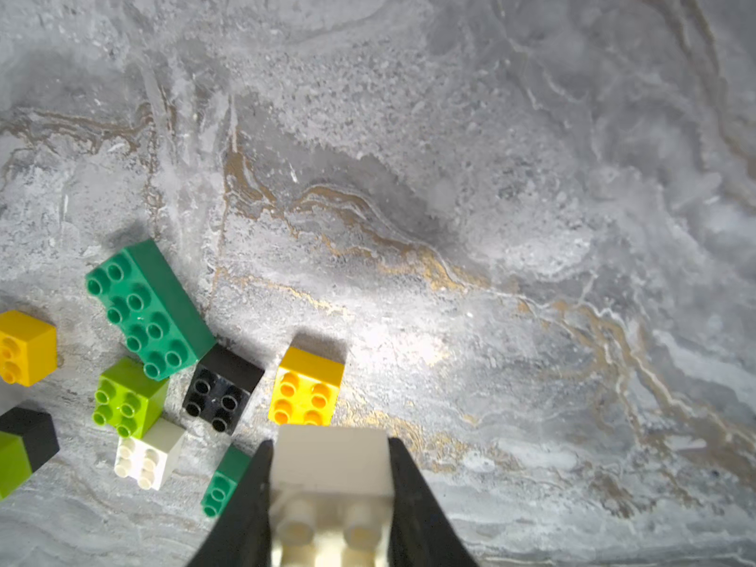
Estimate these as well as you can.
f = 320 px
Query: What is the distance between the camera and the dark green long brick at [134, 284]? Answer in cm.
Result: The depth is 16.1 cm.
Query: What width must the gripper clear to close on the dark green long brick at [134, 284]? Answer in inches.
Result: Probably around 1.5 in.
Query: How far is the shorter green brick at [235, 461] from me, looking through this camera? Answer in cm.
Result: Depth: 19.8 cm.
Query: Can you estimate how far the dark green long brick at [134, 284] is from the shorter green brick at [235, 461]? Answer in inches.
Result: About 4.6 in.
